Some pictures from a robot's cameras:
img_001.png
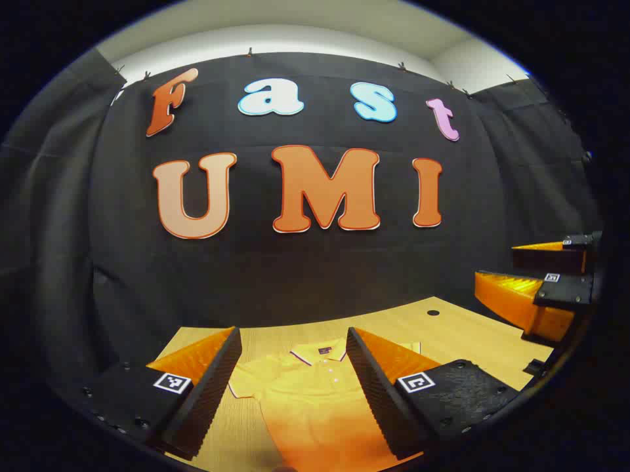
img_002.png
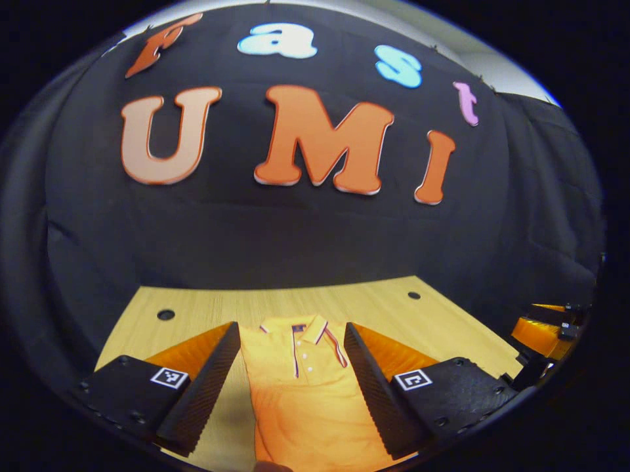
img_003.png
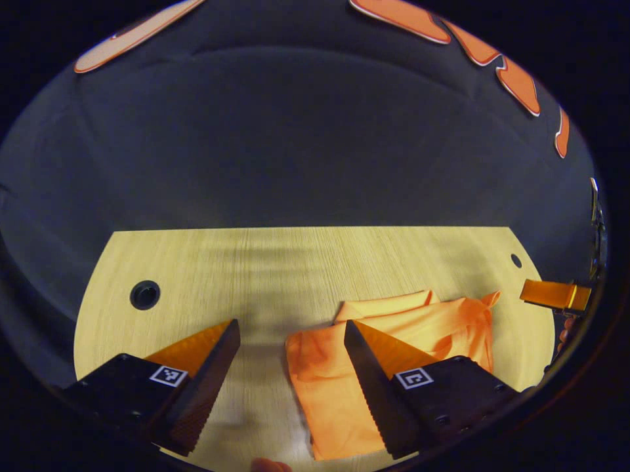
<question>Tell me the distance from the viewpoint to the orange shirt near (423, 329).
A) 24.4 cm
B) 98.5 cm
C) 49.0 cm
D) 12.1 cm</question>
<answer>A</answer>
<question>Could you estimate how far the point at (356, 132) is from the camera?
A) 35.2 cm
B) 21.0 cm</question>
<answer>B</answer>
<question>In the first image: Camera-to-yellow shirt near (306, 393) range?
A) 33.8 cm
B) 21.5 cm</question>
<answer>A</answer>
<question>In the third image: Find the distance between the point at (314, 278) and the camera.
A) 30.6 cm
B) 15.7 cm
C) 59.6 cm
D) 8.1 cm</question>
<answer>A</answer>
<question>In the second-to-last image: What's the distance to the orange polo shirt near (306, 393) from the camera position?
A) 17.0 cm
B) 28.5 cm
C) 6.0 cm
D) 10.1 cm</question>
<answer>B</answer>
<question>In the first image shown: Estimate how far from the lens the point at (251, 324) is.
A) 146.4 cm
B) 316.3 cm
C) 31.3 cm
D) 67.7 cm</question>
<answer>D</answer>
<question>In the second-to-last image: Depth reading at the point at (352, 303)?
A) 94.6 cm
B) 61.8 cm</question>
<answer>B</answer>
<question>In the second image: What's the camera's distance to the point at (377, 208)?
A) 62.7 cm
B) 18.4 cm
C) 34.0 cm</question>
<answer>A</answer>
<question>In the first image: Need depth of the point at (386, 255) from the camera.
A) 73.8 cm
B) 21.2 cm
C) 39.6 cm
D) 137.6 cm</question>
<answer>A</answer>
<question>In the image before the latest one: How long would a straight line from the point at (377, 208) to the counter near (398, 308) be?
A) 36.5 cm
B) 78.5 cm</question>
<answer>A</answer>
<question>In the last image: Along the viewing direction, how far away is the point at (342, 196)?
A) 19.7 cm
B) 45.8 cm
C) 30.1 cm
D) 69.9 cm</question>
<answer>C</answer>
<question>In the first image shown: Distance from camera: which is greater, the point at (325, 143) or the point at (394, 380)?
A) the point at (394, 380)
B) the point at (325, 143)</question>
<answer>B</answer>
